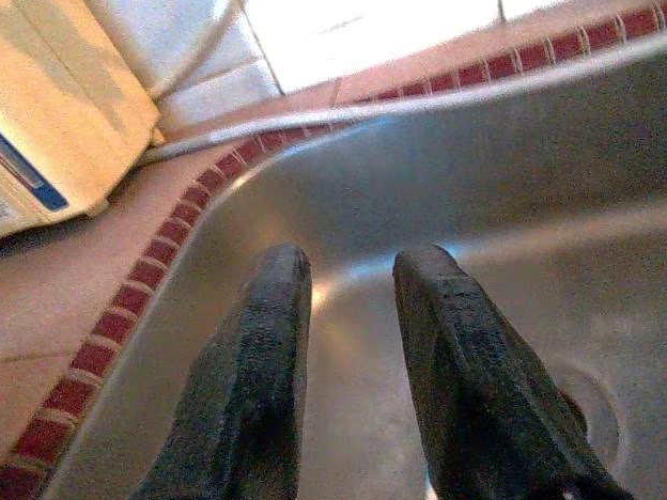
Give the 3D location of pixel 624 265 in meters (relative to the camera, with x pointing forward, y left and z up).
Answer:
(0.292, -0.199, -0.010)

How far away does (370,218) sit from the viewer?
0.330 meters

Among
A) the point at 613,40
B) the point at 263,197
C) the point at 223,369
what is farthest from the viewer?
the point at 263,197

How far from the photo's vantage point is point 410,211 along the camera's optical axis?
320mm

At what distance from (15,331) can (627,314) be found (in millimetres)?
370

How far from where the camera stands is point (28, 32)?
0.263 meters

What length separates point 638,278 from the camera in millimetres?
285

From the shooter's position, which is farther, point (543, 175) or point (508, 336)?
point (543, 175)

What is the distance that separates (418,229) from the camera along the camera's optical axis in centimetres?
33.1

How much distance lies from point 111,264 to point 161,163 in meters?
0.123

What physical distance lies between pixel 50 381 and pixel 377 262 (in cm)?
23.4

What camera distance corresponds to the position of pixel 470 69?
271 mm

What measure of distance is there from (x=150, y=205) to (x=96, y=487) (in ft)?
0.583

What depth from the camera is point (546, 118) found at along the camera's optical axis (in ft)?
0.839

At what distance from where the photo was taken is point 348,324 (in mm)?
346

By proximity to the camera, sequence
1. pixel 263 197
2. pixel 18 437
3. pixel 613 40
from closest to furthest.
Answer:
pixel 18 437 → pixel 613 40 → pixel 263 197

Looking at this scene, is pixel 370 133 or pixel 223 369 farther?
pixel 370 133

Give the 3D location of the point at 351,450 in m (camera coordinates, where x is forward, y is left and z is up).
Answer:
(0.282, -0.011, -0.131)

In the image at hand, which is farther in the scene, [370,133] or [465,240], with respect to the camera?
[465,240]

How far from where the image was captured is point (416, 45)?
0.325 meters

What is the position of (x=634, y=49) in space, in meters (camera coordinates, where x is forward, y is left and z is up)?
(0.224, -0.159, 0.106)

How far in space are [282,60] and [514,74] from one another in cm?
18.7

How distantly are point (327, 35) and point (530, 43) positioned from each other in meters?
0.150
